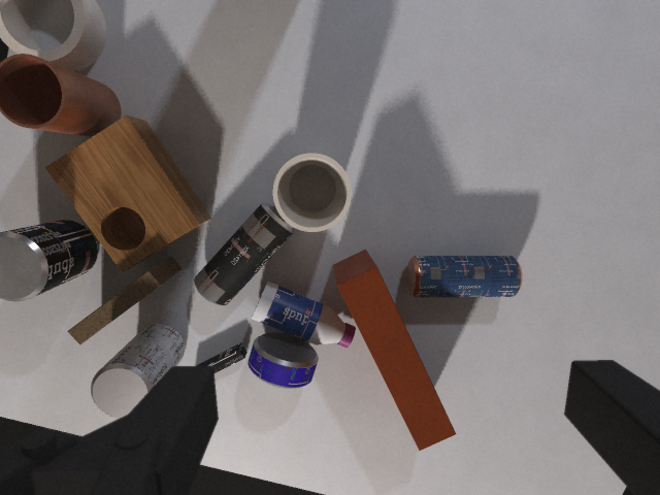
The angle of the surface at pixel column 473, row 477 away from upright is 90 deg.
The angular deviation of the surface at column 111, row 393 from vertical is 90 deg.
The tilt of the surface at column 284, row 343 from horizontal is 90 deg.
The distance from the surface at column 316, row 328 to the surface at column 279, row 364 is 62 mm.
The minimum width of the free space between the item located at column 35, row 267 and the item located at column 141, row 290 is 48 mm.
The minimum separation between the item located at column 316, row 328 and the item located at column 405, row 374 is 8 mm.
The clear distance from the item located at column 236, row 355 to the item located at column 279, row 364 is 14 mm.
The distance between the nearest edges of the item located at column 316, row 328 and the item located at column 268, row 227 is 18 mm.
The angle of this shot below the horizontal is 79 deg.
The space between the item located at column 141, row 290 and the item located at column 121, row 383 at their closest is 33 mm.
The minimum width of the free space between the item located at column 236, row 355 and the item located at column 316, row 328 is 49 mm.
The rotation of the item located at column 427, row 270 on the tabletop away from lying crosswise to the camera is 0 deg.
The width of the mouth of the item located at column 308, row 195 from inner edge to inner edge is 72 mm.
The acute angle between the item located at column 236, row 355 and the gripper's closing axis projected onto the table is 26 deg.
